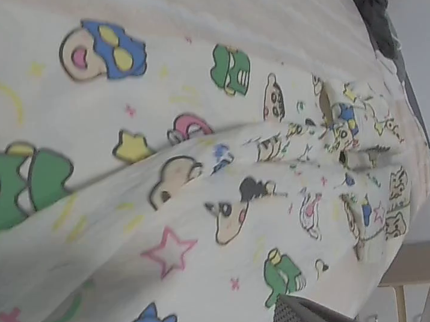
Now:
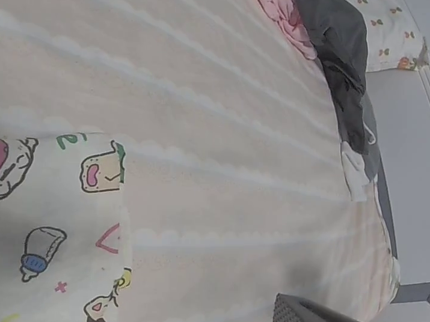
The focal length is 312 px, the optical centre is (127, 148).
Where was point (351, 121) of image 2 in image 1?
[379, 31]
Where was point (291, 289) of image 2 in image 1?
[378, 161]
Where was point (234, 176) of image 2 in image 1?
[332, 73]
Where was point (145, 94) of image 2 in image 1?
[275, 12]
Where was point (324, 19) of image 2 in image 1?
out of view
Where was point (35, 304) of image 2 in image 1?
[297, 148]
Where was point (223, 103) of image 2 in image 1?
[309, 19]
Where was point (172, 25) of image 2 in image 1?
out of view
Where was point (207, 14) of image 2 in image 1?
out of view
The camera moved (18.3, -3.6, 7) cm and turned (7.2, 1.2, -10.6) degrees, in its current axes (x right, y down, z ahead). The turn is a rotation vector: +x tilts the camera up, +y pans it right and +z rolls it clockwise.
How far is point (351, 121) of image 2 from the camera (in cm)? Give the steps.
In image 1: (379, 31)
Lens distortion: too large to triangulate
Depth by eye ≈ 68.7 cm
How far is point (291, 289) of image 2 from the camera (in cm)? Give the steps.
In image 1: (378, 161)
Lens distortion: too large to triangulate
Depth by eye ≈ 37.5 cm
